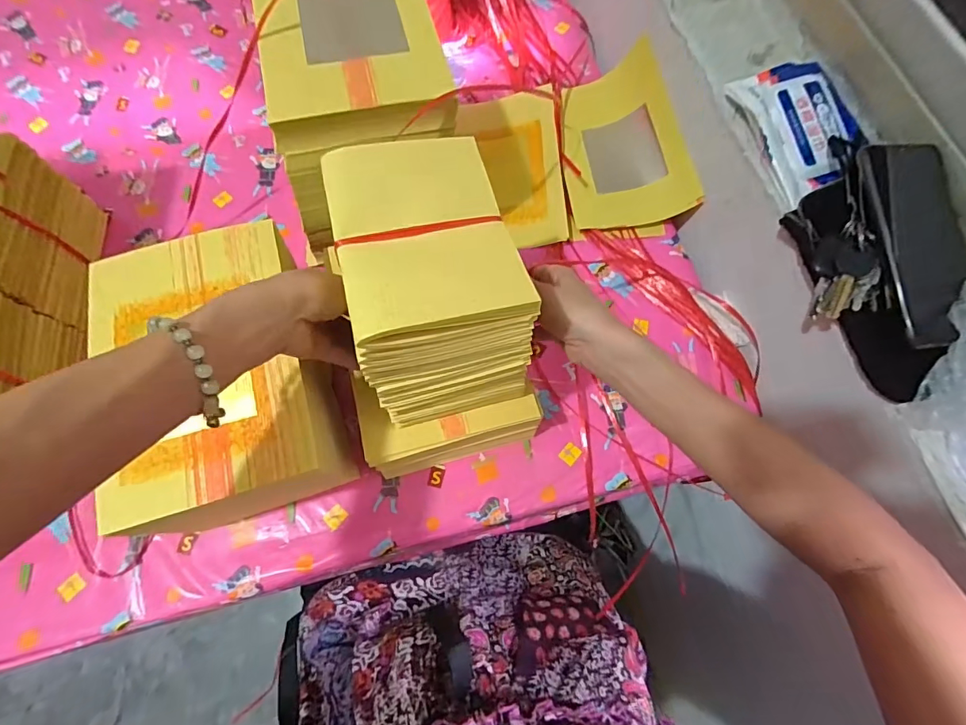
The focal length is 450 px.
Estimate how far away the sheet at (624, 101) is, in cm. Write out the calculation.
Edges: (636, 41), (695, 207)
Actual size ≈ 22.9 cm
Size in pixels = sqrt((695 - 636)^2 + (207 - 41)^2) = 176 px
Depth = focal length * actual size / size in pixels = 450 * 22.9 / 176 = 58.6 cm
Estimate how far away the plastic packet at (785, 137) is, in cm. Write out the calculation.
Edges: (768, 68), (827, 184)
Actual size ≈ 12.7 cm
Size in pixels = sqrt((827 - 768)^2 + (184 - 68)^2) = 130 px
Depth = focal length * actual size / size in pixels = 450 * 12.7 / 130 = 44.0 cm
